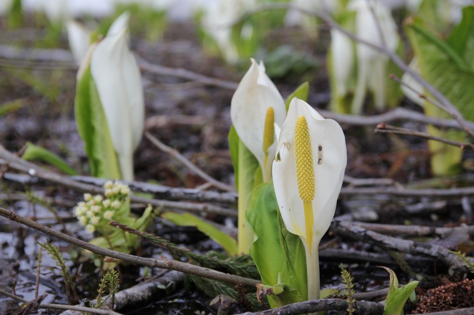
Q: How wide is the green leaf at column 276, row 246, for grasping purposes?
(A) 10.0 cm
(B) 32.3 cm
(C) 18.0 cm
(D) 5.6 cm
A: D
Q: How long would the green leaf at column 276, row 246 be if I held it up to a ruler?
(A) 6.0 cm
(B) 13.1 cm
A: B
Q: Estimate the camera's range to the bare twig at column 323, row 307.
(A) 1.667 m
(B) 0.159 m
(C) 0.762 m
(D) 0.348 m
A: C
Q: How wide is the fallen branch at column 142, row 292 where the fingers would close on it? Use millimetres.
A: 25 mm.
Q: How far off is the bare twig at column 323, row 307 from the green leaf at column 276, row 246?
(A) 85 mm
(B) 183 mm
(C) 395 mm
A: A
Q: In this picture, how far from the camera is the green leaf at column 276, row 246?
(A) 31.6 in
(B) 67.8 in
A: A
